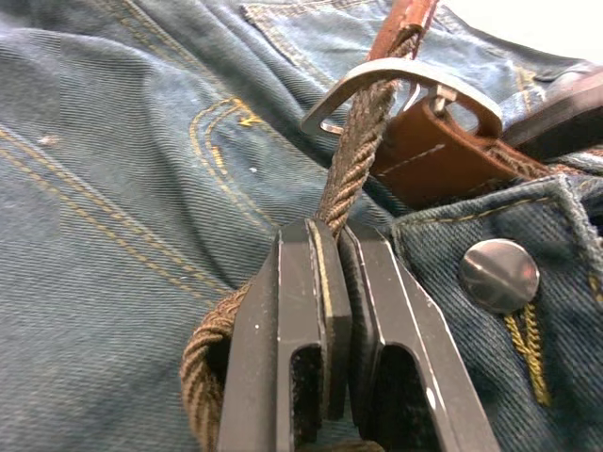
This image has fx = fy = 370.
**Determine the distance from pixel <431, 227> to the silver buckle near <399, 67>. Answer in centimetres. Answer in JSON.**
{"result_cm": 4}

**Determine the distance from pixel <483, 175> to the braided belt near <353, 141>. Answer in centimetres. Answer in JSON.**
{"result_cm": 3}

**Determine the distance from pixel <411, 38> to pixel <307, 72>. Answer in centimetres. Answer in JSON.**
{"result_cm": 12}

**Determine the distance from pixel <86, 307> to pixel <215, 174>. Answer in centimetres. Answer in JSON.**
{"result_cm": 6}

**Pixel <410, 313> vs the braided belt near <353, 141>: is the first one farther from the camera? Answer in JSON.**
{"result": false}

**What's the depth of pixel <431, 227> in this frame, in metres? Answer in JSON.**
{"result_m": 0.10}

